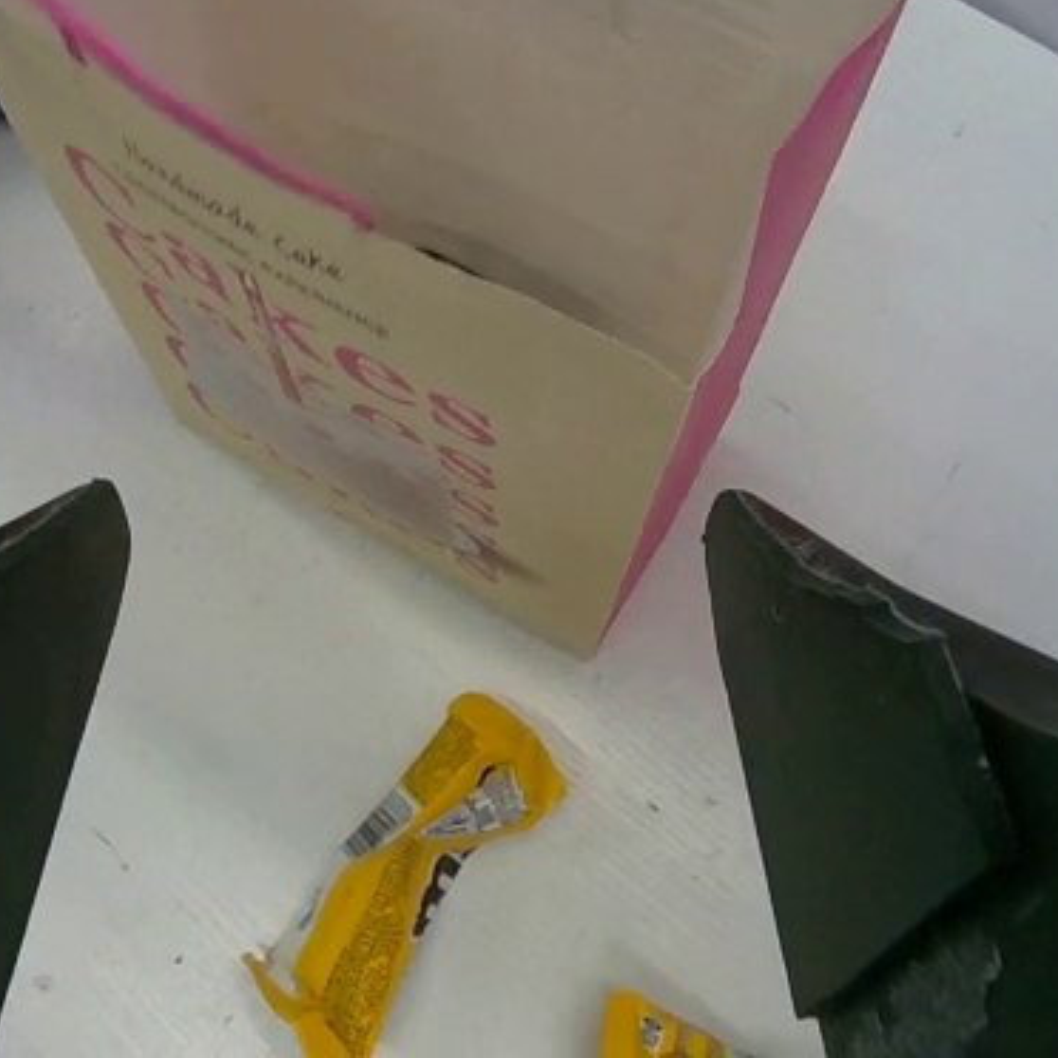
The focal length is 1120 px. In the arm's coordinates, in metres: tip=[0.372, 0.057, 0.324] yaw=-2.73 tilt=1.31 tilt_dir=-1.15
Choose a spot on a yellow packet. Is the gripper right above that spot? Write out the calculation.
Yellow packet: at (482, 780)
Where the gripper would land: (474, 753)
Offset right in the image ≈ 0.003 m
Offset up in the image ≈ -0.010 m
Image right, in the arm's axes = (cos(yaw), sin(yaw)) = (cos(-2.73), sin(-2.73)) = (-0.916, -0.400)
Image up, in the arm's axes = (-sin(yaw), cos(yaw)) = (0.400, -0.916)
Move = offset right * image right + offset up * image up = 0.003 * (-0.916, -0.400) + (-0.010) * (0.400, -0.916) = (-0.007, 0.008) m
Goal = tip + move = (0.372, 0.057) + (-0.007, 0.008) = (0.365, 0.065) m
Length of the move = sqrt((-0.007)^2 + 0.008^2) = 0.011 m
Lined up (within 0.02 m)? 0.011 < 0.02, so yes
